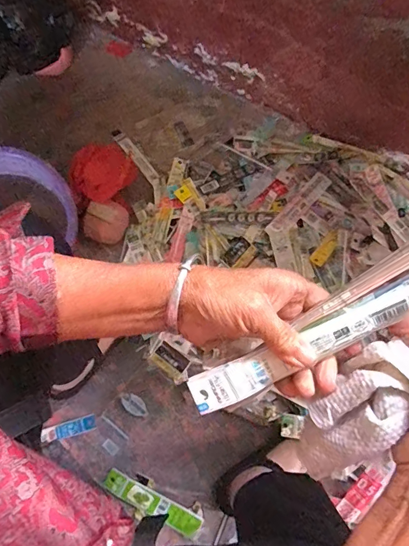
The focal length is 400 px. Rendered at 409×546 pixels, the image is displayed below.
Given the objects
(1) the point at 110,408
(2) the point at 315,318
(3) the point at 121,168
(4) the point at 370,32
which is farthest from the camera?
(3) the point at 121,168

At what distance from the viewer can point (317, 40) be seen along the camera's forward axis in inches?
25.18

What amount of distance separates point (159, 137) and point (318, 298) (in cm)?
64.7

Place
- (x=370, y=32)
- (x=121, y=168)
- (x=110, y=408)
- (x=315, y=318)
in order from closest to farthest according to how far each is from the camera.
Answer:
1. (x=315, y=318)
2. (x=370, y=32)
3. (x=110, y=408)
4. (x=121, y=168)

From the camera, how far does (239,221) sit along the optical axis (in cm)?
75.7

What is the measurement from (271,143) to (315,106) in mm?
108

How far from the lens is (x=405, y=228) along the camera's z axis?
0.775 m

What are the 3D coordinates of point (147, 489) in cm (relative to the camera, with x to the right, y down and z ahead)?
(-9.7, 36.6, 68.4)

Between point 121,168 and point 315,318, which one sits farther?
point 121,168

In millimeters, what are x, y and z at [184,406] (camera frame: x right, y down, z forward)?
(-36, 238, 719)

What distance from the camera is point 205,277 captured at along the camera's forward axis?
0.886 ft

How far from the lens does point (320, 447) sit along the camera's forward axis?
279 millimetres

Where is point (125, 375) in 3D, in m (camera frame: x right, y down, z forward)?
(-0.141, 0.181, 0.717)

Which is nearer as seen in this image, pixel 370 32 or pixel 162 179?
pixel 370 32

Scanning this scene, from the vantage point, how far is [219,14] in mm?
692

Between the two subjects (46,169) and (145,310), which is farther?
(46,169)

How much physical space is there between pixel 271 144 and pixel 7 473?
74.5cm

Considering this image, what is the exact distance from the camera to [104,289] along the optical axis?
27.6 centimetres

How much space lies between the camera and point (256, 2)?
0.641 m

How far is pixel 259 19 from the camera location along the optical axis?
664mm

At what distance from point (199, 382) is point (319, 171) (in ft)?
1.963

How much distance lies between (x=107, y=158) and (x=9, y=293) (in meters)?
0.572

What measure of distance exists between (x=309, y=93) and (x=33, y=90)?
23.20 inches
